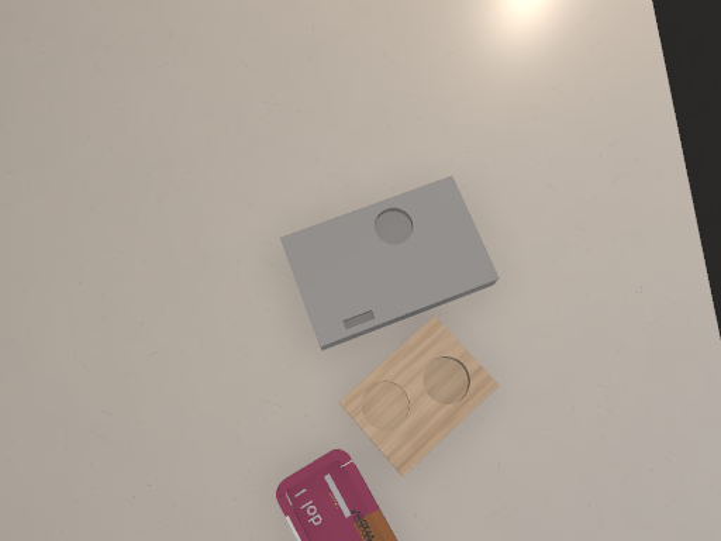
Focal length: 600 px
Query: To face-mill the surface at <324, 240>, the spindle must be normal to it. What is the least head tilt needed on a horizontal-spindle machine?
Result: 90°
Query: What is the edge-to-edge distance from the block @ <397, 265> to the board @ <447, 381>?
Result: 0.9 centimetres
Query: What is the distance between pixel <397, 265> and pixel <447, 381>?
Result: 11.4 centimetres
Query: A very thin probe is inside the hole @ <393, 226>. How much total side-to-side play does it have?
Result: 3.6 centimetres
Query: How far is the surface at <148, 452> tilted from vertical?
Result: 90°
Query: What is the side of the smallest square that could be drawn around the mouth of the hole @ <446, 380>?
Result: 4.2 centimetres
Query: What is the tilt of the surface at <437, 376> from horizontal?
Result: 0°
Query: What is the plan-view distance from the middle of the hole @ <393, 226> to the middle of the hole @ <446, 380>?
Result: 14.8 centimetres
